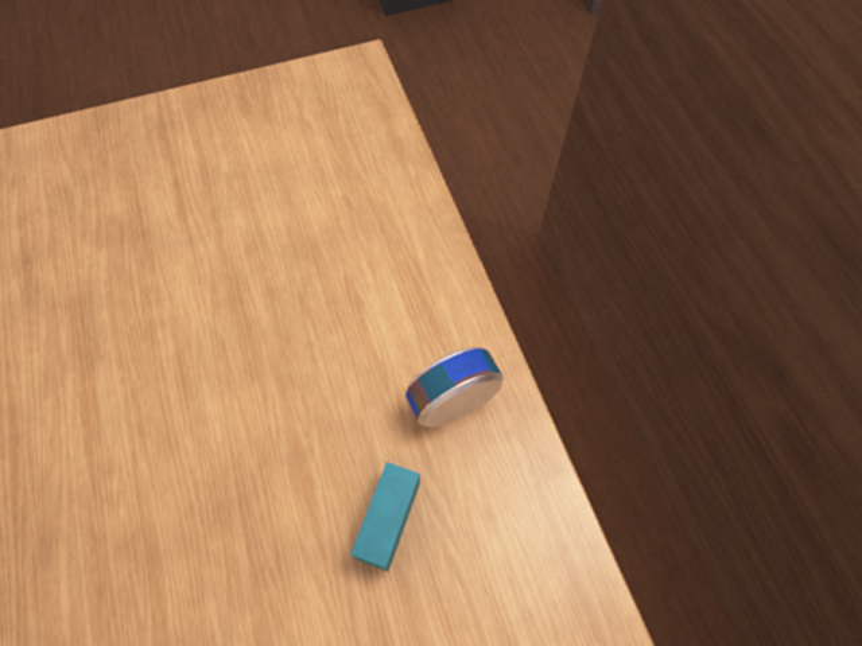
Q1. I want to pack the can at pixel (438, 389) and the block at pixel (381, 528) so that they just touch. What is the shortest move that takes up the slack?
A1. 4 centimetres

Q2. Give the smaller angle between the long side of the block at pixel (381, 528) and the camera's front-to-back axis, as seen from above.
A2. 19°

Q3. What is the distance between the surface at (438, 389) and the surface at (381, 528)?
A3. 12 centimetres

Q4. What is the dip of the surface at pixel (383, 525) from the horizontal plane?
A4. 0°

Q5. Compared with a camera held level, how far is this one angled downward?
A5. 64°

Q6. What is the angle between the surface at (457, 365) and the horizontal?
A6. 3°

